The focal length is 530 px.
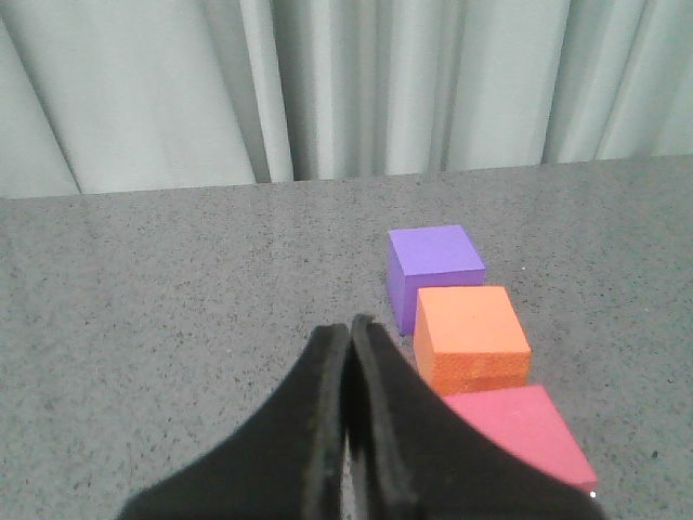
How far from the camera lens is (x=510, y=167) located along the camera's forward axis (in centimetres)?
65.0

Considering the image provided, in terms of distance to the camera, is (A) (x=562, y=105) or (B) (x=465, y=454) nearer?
(B) (x=465, y=454)

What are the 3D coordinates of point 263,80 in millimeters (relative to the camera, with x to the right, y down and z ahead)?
(-90, -167, 572)

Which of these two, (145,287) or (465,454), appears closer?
(465,454)

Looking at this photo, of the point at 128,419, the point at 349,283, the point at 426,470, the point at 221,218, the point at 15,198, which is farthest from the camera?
the point at 15,198

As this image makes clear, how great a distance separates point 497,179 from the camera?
2.050 feet

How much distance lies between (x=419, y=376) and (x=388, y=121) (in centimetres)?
55.8

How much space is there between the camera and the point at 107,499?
309 millimetres

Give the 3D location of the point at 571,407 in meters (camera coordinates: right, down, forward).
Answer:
(0.149, 0.114, 0.355)

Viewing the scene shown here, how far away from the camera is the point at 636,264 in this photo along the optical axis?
0.484m

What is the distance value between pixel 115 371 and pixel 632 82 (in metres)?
0.607

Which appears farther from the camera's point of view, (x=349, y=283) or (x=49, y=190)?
(x=49, y=190)

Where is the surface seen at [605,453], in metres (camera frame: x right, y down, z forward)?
(0.158, 0.133, 0.327)

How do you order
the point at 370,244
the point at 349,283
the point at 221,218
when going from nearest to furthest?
the point at 349,283
the point at 370,244
the point at 221,218

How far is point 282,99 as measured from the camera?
0.595 metres

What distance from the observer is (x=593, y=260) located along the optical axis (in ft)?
1.612

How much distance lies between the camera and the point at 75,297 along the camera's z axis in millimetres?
460

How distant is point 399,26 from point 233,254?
0.292m

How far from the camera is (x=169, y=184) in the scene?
0.621 metres

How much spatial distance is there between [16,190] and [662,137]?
779mm

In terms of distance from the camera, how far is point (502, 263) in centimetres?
49.0

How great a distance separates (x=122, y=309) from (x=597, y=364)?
374 millimetres

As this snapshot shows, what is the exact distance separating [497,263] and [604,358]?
0.418 feet
